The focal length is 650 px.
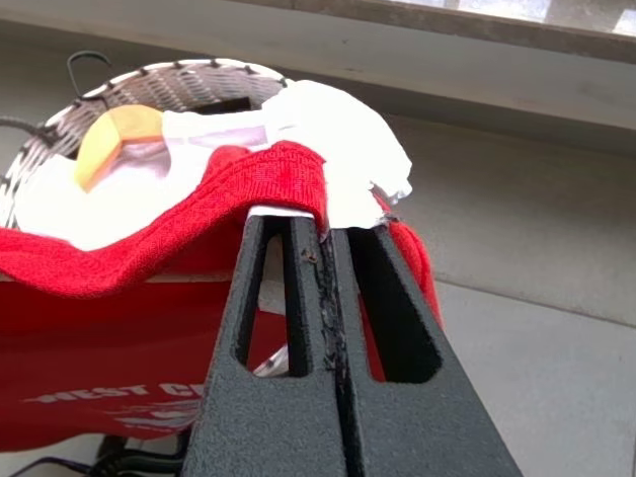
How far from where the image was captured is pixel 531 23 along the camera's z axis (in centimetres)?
74.2

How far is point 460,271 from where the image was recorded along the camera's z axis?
943 mm

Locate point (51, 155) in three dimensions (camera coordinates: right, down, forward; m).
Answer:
(-0.293, -0.091, 0.696)

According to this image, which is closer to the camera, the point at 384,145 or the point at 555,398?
the point at 384,145

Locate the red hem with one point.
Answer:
[272,177]

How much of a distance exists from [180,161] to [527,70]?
17.72 inches

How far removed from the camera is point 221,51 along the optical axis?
95.8 centimetres

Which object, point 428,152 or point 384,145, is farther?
point 428,152

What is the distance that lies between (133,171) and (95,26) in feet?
1.411

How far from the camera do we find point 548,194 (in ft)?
3.166

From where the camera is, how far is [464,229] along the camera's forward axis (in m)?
0.961

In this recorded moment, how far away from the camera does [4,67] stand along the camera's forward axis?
3.647ft

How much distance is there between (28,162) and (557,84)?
642 millimetres

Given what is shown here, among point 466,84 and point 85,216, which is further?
point 466,84

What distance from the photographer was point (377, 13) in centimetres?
78.2

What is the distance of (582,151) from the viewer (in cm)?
97.9

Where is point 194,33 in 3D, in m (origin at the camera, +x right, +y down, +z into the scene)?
(-0.179, -0.298, 0.933)

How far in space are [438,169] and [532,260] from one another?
18.4 cm
